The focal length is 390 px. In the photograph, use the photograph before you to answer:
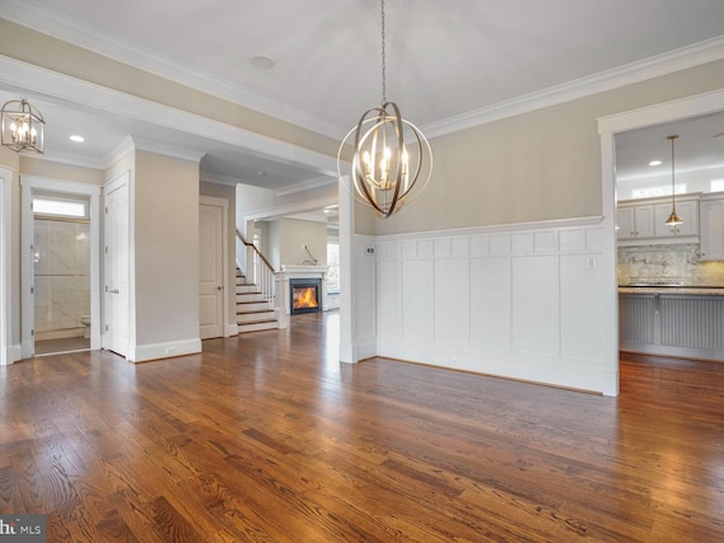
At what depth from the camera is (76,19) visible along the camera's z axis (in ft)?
9.53

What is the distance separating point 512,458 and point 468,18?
310cm

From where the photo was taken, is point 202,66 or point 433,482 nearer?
point 433,482

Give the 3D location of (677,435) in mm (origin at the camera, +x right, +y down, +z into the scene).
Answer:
(2248, 1168, 2759)

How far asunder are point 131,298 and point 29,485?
332cm

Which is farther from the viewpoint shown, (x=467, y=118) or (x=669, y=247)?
(x=669, y=247)

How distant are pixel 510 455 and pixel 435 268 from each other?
2785 mm

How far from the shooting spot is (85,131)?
4.97m

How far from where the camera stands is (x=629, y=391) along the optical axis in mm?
3852

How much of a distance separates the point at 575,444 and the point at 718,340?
4.11 m

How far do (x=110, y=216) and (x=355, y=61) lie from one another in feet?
15.1

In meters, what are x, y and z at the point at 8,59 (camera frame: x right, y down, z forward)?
(-2.39, -1.44, 2.67)

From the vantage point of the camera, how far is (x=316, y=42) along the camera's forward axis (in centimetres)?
322

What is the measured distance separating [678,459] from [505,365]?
2.02 meters

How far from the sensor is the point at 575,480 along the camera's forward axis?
217cm

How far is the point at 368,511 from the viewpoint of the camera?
1910 mm

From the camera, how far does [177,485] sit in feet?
7.07

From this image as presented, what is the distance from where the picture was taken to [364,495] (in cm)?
205

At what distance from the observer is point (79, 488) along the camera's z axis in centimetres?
213

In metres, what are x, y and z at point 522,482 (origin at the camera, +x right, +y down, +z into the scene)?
(0.89, 1.17, 2.16)

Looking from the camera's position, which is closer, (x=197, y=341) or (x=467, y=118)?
(x=467, y=118)

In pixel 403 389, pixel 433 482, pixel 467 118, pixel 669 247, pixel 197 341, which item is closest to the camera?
pixel 433 482

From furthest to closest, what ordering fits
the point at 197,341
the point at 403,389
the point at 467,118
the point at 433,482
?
the point at 197,341
the point at 467,118
the point at 403,389
the point at 433,482
